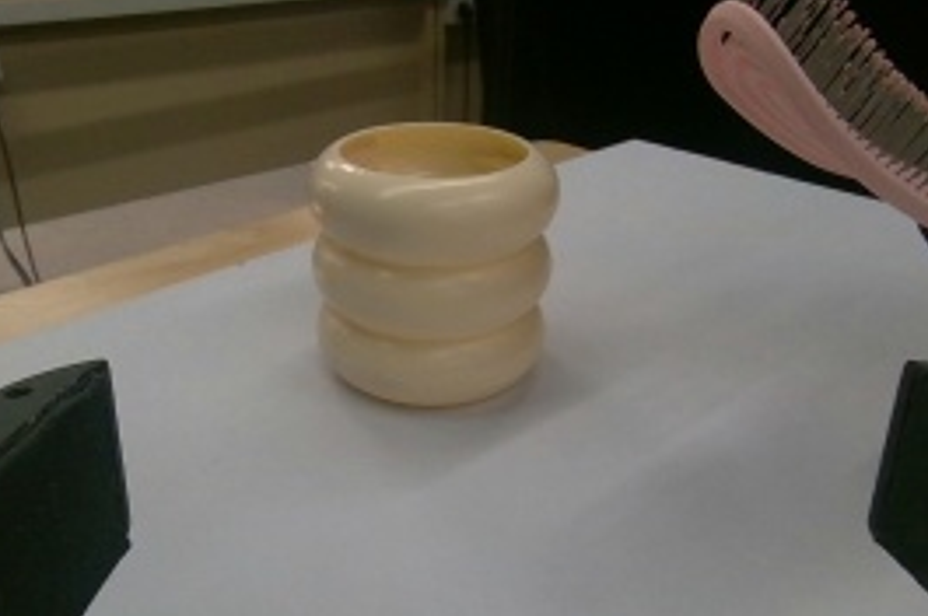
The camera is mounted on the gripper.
If I stand where the camera is, which way do I move my hand to go from the pink vented hairbrush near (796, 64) to the cup, left or right? -> left
Suppose the pink vented hairbrush moved straight down the image without any sideways drift. Would it end up in the right half of the frame? -> yes
